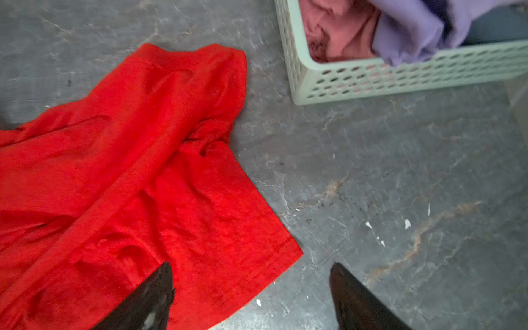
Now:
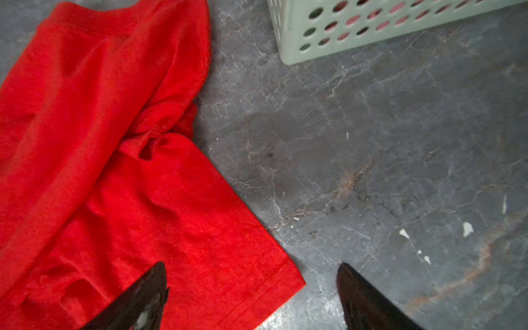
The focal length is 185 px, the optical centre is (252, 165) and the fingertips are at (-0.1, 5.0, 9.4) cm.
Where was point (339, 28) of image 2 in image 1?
[332, 89]
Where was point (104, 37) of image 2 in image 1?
[174, 70]
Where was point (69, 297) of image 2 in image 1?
[124, 256]
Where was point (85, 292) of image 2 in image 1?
[138, 252]
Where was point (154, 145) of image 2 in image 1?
[207, 147]
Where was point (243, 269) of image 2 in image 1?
[258, 243]
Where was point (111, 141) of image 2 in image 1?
[176, 142]
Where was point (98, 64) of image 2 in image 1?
[168, 88]
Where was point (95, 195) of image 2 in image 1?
[151, 182]
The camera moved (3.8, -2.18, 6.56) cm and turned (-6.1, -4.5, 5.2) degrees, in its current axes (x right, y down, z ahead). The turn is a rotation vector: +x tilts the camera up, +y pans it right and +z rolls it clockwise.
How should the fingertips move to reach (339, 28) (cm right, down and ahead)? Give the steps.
Same point in image 1: (332, 89)
Lens distortion: small
Without the rotation = (332, 89) rotated by (6.1, 4.5, -5.2) degrees = (346, 53)
Disparity in y = 53 - 28 = 25 px
Pixels from centre = 53 - 165 = -112 px
Depth = (focal length × move down - pixels from centre × move ahead) / disparity = (185 × (-2.18) - (-112) × 6.56) / 25 = (-403.3 - (-734.72)) / 25 = 331.42 / 25 = 13.3 cm
Right of the camera ≈ 6.3 cm
Down from the camera ≈ -9.2 cm
Offset = (right, down, depth) - fingertips = (6.3, -9.2, 13.3) - (-0.1, 5.0, 9.4) = (6.4, -14.2, 3.9) cm
Would closing now pinch that exact spot? no
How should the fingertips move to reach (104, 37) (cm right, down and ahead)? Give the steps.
Same point in image 1: (174, 70)
Lens distortion: small
Without the rotation = (174, 70) rotated by (6.1, 4.5, -5.2) degrees = (177, 54)
Disparity in x = 177 - 104 = 73 px
Pixels from centre = 177 - 252 = -75 px
Depth = (focal length × move right - pixels from centre × move ahead) / disparity = (185 × 3.8 - (-75) × 6.56) / 73 = (703 - (-492)) / 73 = 1195 / 73 = 16.4 cm
Right of the camera ≈ -13.1 cm
Down from the camera ≈ -10.7 cm
Offset = (right, down, depth) - fingertips = (-13.1, -10.7, 16.4) - (-0.1, 5.0, 9.4) = (-13.0, -15.7, 7.0) cm
Would closing now pinch that exact spot? no
